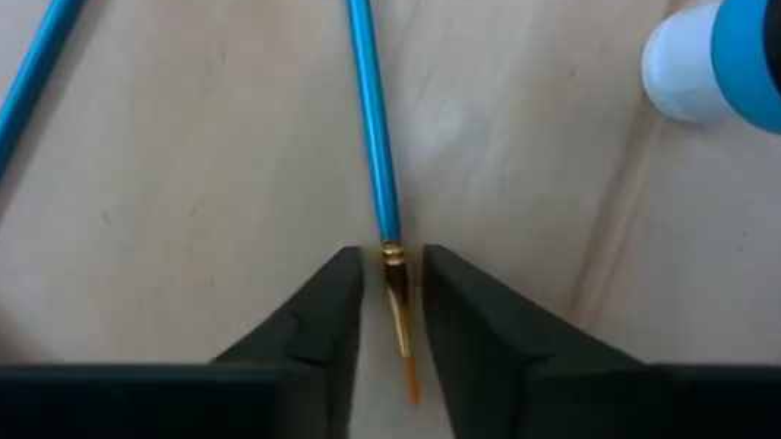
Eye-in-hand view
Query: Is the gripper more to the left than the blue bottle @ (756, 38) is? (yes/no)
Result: yes
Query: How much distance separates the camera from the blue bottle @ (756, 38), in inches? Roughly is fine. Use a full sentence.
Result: From where the picture was taken, the blue bottle @ (756, 38) is about 3 in away.
